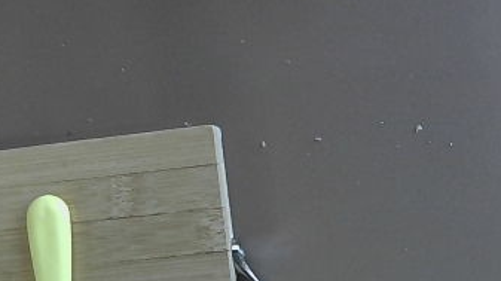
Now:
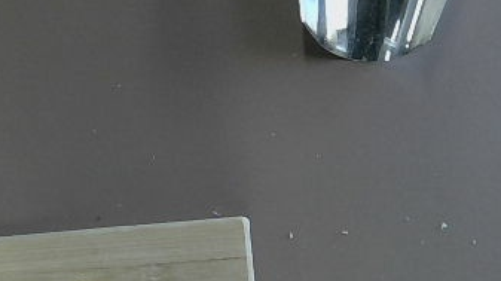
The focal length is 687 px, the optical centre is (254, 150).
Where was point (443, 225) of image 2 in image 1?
[419, 127]
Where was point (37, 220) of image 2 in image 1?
[8, 138]
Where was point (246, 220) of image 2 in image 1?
[216, 128]
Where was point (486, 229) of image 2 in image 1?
[463, 130]
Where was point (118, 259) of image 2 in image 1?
[88, 171]
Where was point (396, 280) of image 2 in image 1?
[371, 185]
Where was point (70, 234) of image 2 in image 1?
[39, 147]
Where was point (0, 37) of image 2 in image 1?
out of view
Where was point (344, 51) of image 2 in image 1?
out of view
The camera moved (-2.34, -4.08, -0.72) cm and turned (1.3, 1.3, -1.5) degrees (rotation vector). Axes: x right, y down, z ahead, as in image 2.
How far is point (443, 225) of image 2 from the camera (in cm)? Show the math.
Same point in image 1: (419, 127)
Lens distortion: small
Corrected for the turn = (419, 127) rotated by (-1.3, -1.3, 1.5) degrees = (403, 147)
Parallax in y = 147 - 225 = -78 px
Pixels from centre = 147 - 150 = -3 px
Depth = (focal length * move down - pixels from centre * move ahead) / parallax = (687 * (-4.08) - (-3) * (-0.72)) / (-78) = (-2802.96 - 2.16) / (-78) = -2805.12 / (-78) = 36.0 cm
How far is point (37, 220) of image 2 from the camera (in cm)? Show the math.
Same point in image 1: (8, 138)
Lens distortion: small
Corrected for the turn = (8, 138) rotated by (-1.3, -1.3, 1.5) degrees = (-9, 147)
Parallax in y = 147 - 220 = -73 px
Pixels from centre = 147 - 150 = -3 px
Depth = (focal length * move down - pixels from centre * move ahead) / parallax = (687 * (-4.08) - (-3) * (-0.72)) / (-73) = (-2802.96 - 2.16) / (-73) = -2805.12 / (-73) = 38.4 cm
